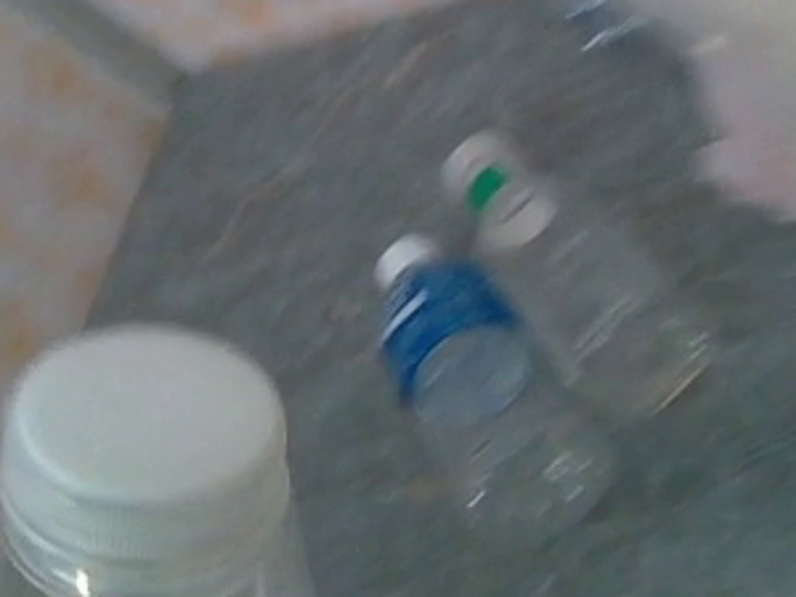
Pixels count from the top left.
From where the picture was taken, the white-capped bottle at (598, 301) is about 41.6 centimeters away.
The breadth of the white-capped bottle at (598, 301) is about 5.6 centimeters.
